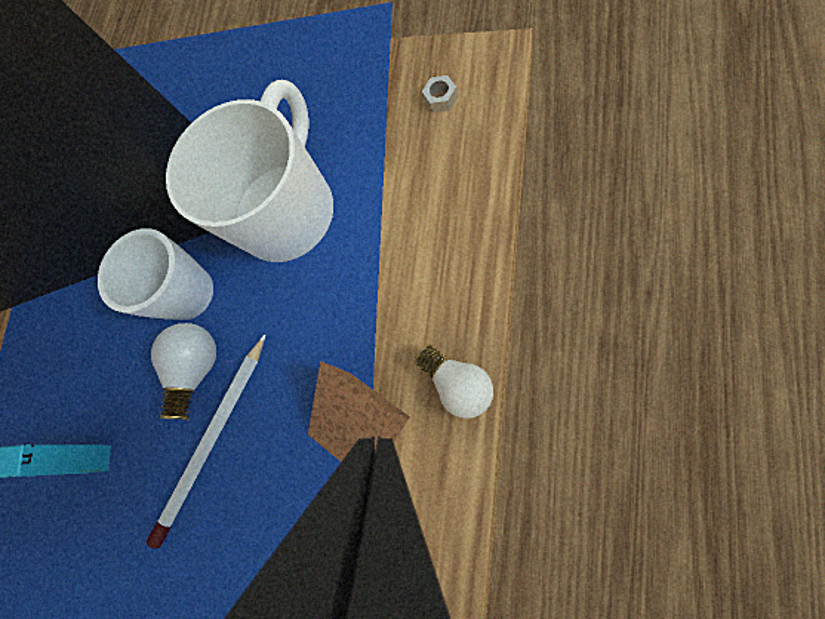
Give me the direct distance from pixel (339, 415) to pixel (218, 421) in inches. 3.3
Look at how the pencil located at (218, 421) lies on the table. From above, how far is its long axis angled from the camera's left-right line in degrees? 64
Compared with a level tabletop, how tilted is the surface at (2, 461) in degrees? 0
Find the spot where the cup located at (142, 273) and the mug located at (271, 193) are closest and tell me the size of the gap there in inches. 0.8
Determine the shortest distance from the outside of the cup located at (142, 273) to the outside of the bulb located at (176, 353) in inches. 0.3
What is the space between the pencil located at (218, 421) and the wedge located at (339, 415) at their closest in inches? 1.9
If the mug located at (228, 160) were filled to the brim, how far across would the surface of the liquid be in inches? 2.8
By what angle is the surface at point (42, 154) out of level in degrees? 90
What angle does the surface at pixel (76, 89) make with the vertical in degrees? 0
